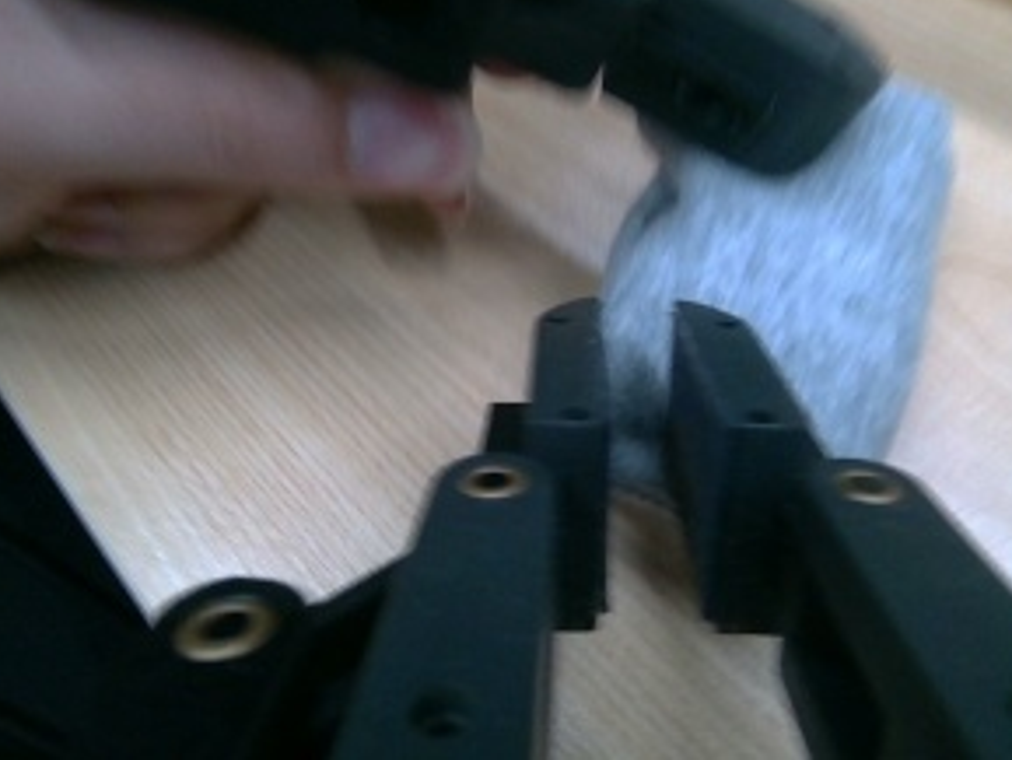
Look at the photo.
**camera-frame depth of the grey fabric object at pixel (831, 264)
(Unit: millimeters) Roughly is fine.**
Around 115 mm.

